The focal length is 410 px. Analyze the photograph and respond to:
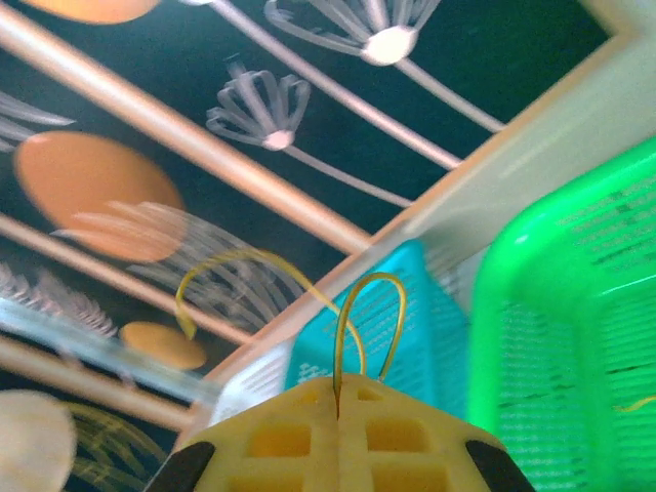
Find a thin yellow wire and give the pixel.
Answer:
[401,308]

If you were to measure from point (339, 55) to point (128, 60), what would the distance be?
21.1cm

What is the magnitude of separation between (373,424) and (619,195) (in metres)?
0.292

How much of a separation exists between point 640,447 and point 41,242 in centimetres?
77.8

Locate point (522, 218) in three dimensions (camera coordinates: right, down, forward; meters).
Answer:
(0.155, -0.025, 0.320)

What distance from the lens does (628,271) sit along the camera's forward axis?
0.308 metres

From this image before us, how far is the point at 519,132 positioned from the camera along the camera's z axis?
385 mm

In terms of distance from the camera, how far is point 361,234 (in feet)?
1.699

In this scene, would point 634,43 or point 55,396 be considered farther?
point 55,396

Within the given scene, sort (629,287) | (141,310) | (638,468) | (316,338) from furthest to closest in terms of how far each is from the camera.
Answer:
(141,310)
(316,338)
(629,287)
(638,468)

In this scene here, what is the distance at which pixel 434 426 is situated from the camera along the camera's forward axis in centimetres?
6.8

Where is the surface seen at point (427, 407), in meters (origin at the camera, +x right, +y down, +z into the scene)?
(0.019, 0.029, 0.075)

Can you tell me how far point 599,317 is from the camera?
31.8 cm

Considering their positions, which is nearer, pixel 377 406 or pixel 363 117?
pixel 377 406

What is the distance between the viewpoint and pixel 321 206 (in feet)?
1.627

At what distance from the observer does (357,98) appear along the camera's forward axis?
15.31 inches

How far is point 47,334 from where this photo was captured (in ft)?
2.658

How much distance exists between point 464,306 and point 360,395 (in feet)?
1.380
